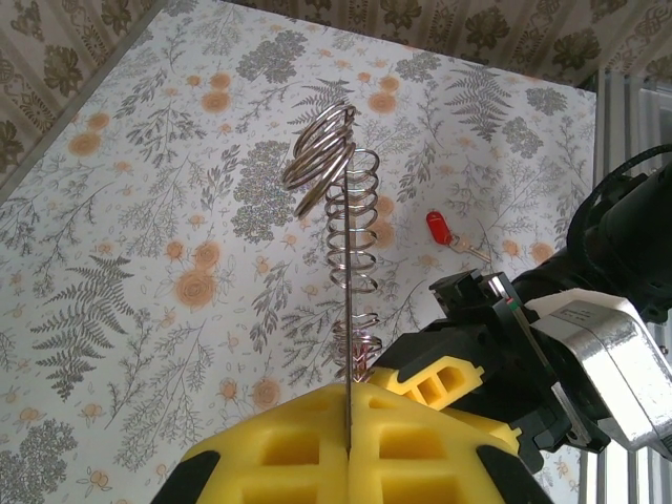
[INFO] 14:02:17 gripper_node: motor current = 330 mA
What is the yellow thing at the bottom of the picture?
It is the pair of yellow fingers of my gripper.
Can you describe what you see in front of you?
I'm looking at a pale surface printed with grey ferns, leafy sprigs and orange flowers, with a brown patterned area beyond its far edge. A coiled metal wire object stands out near my yellow gripper fingers, and a small red item with a metal piece attached lies on the surface. On the right there is black and silver equipment with a dark cable.
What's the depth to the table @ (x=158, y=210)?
50 cm
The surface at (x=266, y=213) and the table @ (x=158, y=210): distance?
13 cm
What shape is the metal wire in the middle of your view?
It is wound into a spiral, like a spring.
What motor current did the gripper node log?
330 mA
